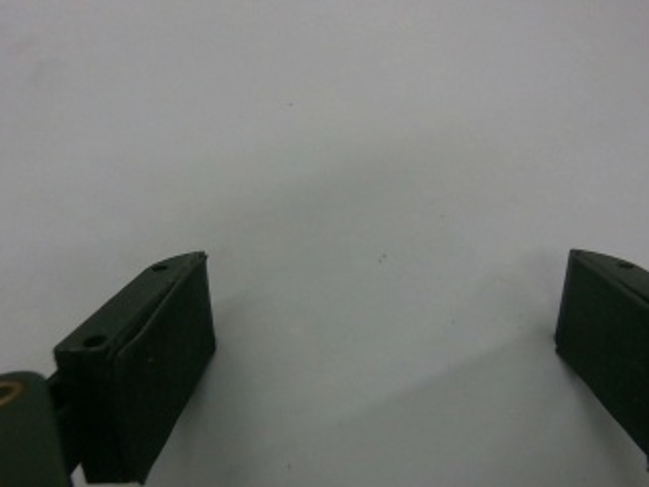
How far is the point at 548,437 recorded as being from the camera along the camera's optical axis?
87mm

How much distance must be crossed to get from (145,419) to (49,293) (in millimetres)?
62

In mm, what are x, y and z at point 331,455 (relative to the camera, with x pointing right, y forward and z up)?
(2, 88, -42)

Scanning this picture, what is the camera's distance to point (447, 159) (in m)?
0.126

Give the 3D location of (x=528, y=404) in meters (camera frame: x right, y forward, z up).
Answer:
(0.043, 0.091, -0.034)

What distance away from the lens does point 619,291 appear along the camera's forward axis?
2.68 inches

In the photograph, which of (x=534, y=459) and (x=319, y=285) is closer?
(x=534, y=459)

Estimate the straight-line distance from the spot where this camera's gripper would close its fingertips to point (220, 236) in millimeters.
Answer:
45

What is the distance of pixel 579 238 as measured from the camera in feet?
0.364

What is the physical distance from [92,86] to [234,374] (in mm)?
110

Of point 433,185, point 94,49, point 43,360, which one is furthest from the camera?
point 94,49

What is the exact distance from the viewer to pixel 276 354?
9.9 centimetres

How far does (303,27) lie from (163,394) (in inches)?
5.44

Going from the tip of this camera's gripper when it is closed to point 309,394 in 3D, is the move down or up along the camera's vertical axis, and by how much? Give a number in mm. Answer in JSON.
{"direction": "down", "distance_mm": 26}

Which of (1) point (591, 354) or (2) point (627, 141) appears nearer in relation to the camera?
(1) point (591, 354)

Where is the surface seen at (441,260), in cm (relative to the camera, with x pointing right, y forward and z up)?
(2.9, 10.9, -0.4)

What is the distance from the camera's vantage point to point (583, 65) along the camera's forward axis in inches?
5.73

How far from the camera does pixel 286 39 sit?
0.514 ft

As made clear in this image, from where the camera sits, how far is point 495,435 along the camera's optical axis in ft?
0.289

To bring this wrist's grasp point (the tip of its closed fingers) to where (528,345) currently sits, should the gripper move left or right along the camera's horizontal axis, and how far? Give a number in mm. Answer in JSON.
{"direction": "right", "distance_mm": 29}

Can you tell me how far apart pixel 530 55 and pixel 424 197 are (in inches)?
2.98

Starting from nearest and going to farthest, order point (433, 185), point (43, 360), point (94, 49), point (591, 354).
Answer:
1. point (591, 354)
2. point (43, 360)
3. point (433, 185)
4. point (94, 49)

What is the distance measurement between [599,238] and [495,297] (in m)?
0.035

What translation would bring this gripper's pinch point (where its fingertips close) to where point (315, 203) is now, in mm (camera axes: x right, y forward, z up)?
(-19, 8, 17)

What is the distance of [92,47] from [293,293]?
0.120 m

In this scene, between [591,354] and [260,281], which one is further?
[260,281]

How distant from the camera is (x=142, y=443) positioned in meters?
0.063
